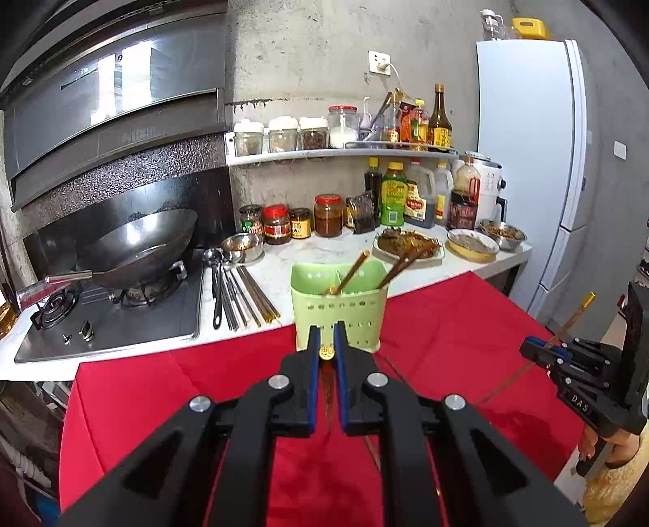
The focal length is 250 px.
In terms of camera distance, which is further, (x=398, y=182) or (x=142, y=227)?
(x=398, y=182)

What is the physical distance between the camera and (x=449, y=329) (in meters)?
0.43

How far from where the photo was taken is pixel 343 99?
2.195 ft

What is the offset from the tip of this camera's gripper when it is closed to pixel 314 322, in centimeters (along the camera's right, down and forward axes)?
(-1.2, 3.6, 22.6)

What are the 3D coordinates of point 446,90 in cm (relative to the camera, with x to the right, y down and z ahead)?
(51.4, -76.5, 74.0)

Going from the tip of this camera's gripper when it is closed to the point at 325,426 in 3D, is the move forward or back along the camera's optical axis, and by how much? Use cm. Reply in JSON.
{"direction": "forward", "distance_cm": 15.9}

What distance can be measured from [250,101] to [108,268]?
62.3 cm

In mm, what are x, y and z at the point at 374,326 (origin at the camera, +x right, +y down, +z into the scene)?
(77, 83, 373)

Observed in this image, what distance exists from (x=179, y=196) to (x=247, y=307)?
0.43 m

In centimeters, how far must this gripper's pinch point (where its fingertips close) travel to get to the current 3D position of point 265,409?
6.8

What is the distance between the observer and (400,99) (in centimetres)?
64.9

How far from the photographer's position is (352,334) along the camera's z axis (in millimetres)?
378

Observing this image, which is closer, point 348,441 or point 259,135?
point 348,441

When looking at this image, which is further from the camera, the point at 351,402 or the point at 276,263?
the point at 276,263

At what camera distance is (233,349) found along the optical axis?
0.41 metres

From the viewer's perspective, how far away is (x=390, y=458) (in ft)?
0.16

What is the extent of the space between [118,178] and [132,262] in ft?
1.37

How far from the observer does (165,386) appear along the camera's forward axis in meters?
0.32

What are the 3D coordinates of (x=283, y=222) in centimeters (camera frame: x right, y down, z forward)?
(-12.3, -15.6, 74.9)

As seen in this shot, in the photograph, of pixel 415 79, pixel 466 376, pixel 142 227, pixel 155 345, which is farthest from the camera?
pixel 415 79

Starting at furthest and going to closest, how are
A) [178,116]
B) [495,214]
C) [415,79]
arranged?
[495,214] > [415,79] > [178,116]

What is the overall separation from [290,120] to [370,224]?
44.3 cm

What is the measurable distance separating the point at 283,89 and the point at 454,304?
751 mm

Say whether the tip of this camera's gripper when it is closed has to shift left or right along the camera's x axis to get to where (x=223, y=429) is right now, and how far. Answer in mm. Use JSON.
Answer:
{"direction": "left", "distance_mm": 32}

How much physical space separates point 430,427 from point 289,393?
4.8 cm

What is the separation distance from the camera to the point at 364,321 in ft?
1.20

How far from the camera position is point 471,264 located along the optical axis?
0.65 m
